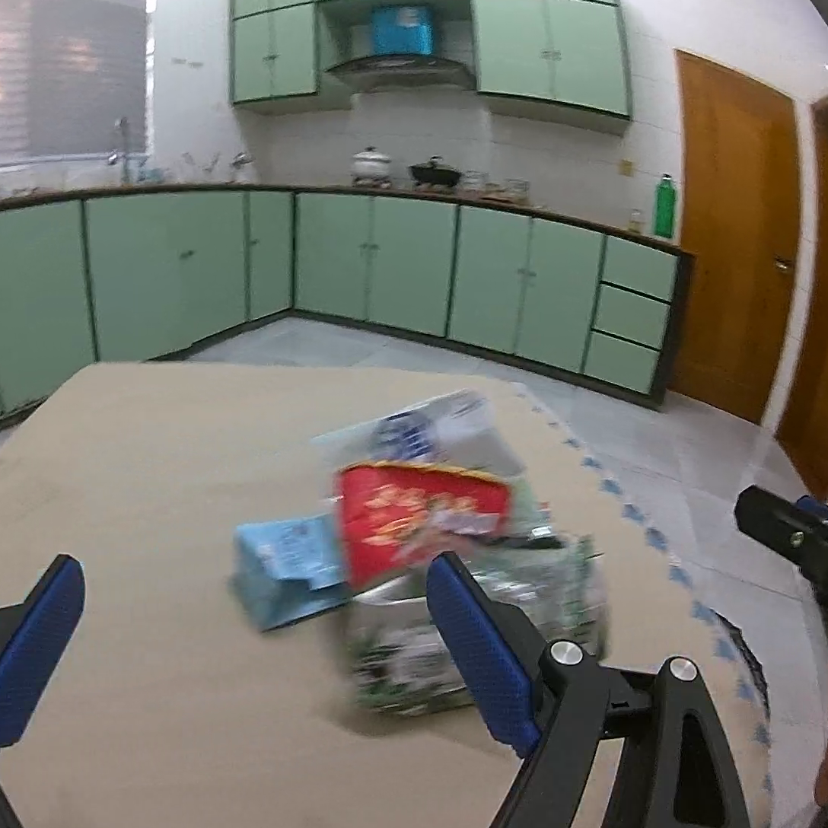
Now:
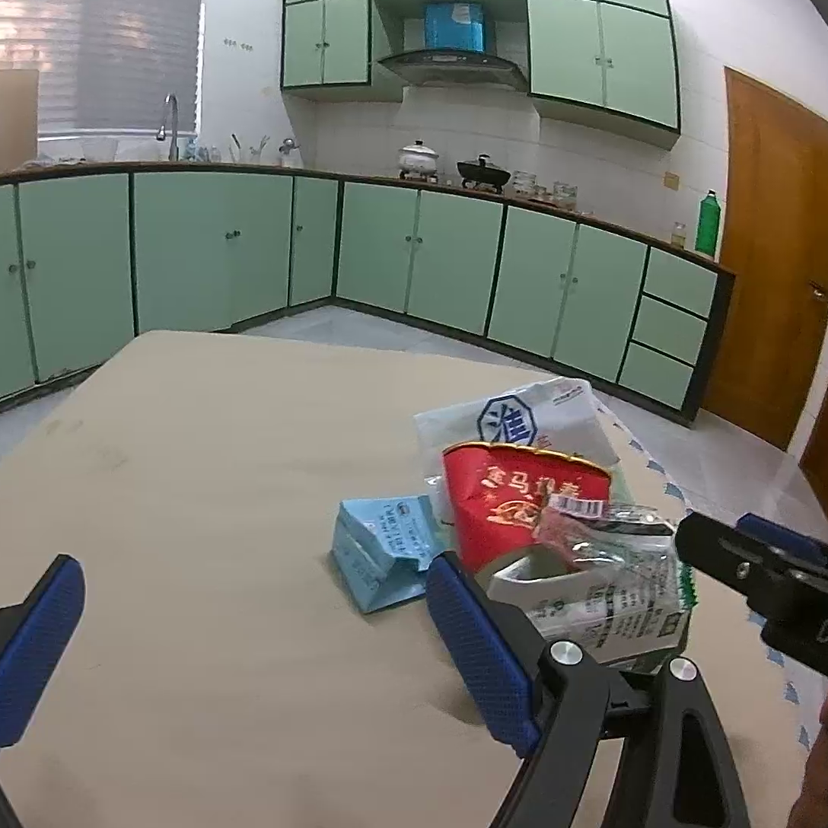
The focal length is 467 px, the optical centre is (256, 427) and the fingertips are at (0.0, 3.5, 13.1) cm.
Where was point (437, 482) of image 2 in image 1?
[334, 502]
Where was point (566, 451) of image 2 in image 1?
[463, 465]
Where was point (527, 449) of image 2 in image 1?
[417, 466]
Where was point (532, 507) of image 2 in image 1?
[422, 524]
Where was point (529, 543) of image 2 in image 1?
[402, 564]
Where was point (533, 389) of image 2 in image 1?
[432, 403]
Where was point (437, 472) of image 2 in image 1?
[333, 493]
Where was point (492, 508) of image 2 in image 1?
[376, 528]
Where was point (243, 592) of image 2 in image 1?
[151, 614]
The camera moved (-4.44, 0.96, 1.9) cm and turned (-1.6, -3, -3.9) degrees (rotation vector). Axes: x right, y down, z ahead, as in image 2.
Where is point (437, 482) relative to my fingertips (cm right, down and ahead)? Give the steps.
Match in image 1: (334, 502)
Lens distortion: too large to triangulate
Depth by eye ≈ 24.1 cm
Right of the camera ≈ 10.0 cm
Down from the camera ≈ 3.0 cm
Offset = (right, down, depth) - fingertips = (10.0, 3.0, 24.1) - (0.0, 3.5, 13.1) = (10.0, -0.5, 11.0) cm
Would the fingertips close on that exact spot? no
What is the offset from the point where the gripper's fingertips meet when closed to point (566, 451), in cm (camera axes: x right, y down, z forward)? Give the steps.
Match in image 1: (463, 465)
Lens distortion: too large to triangulate
Depth by eye ≈ 21.2 cm
Right of the camera ≈ 16.8 cm
Down from the camera ≈ 1.3 cm
Offset = (right, down, depth) - fingertips = (16.8, 1.3, 21.2) - (0.0, 3.5, 13.1) = (16.8, -2.2, 8.1) cm
Would the fingertips close on that exact spot? no
